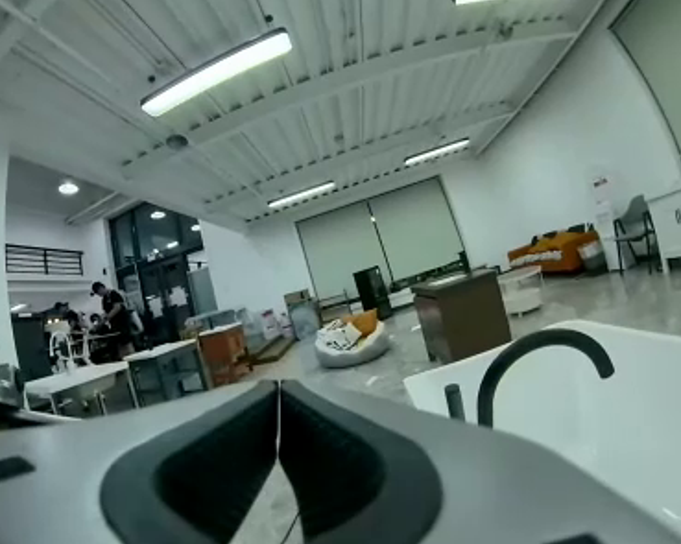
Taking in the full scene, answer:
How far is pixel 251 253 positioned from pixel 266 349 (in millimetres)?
1866

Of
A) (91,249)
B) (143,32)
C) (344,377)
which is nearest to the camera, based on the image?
(143,32)

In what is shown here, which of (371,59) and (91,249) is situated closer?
(371,59)

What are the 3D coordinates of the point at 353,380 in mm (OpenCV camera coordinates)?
(147, 1070, 2729)

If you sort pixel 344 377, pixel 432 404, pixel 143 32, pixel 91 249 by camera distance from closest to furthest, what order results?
pixel 432 404 < pixel 143 32 < pixel 344 377 < pixel 91 249

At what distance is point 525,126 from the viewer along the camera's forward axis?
4126mm

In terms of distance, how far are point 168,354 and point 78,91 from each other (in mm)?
2484

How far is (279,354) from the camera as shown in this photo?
171.91 inches

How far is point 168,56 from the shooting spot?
1.436 metres

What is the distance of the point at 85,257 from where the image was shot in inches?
196.50

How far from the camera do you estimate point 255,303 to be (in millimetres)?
5263

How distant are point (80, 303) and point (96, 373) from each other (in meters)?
5.290

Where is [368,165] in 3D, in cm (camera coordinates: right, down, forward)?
(54.1, -189.9, 483.6)

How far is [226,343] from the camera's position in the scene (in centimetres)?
346.1

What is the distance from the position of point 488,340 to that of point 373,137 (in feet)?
10.889

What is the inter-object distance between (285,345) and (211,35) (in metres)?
4.622

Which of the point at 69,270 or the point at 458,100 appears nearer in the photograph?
the point at 458,100

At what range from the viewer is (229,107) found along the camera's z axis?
2.298 m

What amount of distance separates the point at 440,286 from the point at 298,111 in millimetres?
2336

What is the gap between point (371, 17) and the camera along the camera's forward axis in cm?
179.8

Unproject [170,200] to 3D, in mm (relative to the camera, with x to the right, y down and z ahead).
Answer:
(-2380, -1006, 3373)

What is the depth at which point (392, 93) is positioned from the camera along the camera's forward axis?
300.9 centimetres

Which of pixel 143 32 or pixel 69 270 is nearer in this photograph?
pixel 143 32
